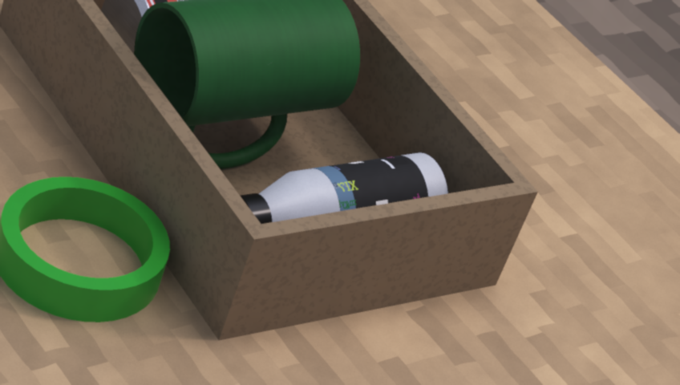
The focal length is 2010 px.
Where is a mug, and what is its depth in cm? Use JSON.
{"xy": [249, 62], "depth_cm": 116.6}
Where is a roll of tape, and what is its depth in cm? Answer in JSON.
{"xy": [73, 288], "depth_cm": 108.1}
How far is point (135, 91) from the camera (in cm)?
115.6
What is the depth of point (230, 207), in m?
1.088
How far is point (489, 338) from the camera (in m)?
1.188
